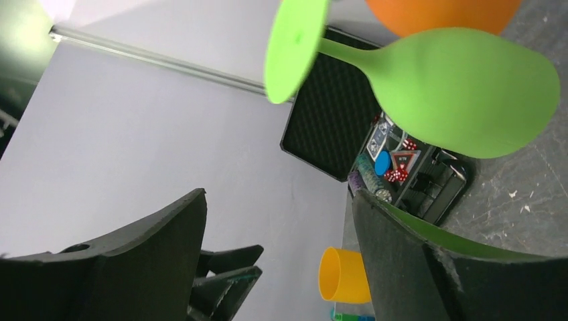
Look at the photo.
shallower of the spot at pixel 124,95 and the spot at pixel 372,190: The spot at pixel 372,190.
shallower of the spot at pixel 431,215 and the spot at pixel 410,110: The spot at pixel 410,110.
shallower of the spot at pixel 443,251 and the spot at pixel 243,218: The spot at pixel 443,251.
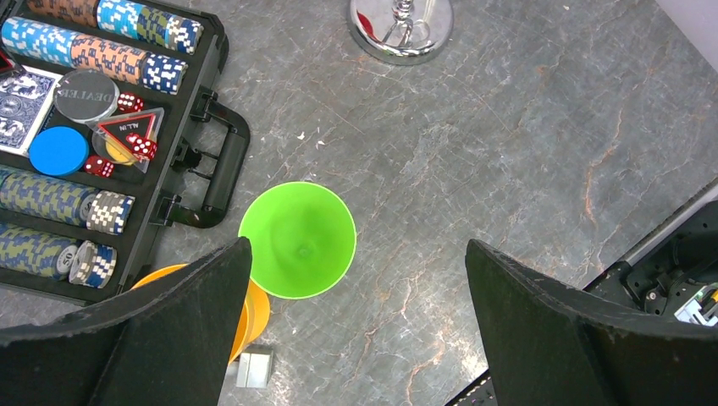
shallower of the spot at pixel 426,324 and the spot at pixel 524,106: The spot at pixel 426,324.
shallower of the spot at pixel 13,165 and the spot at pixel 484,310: The spot at pixel 484,310.
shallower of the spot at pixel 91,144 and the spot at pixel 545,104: The spot at pixel 91,144.
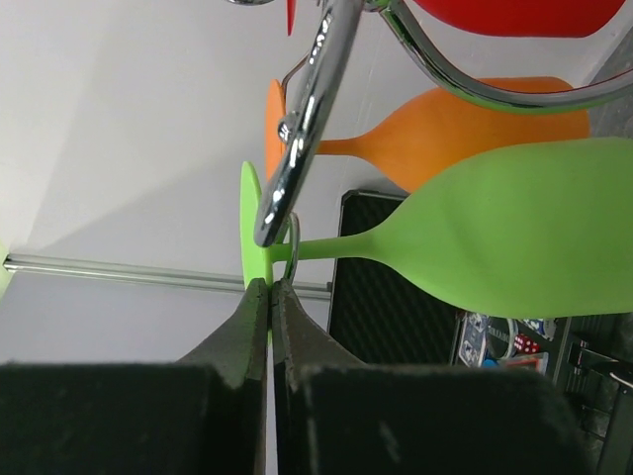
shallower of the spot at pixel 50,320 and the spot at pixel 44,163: The spot at pixel 44,163.
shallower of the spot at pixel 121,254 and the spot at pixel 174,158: The spot at pixel 174,158.
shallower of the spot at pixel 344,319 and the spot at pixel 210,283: The spot at pixel 344,319.
